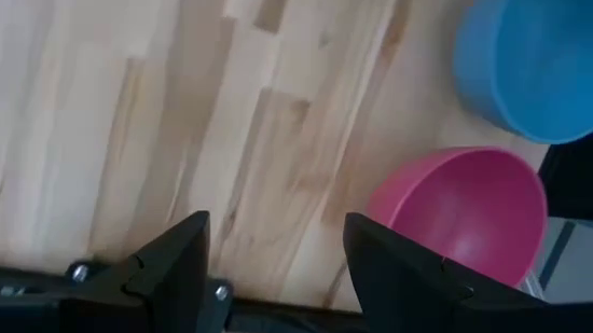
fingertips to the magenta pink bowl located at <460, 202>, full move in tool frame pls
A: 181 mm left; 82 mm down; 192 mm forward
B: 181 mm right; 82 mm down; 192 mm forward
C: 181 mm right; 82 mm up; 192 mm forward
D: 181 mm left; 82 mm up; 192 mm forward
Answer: B: 181 mm right; 82 mm down; 192 mm forward
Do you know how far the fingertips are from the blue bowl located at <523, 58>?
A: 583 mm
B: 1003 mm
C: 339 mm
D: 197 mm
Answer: C: 339 mm
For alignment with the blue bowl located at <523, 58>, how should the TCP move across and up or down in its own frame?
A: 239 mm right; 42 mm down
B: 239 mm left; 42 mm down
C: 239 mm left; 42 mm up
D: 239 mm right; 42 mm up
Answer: D: 239 mm right; 42 mm up
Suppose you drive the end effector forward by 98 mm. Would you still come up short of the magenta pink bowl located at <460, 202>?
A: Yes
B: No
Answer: A: Yes
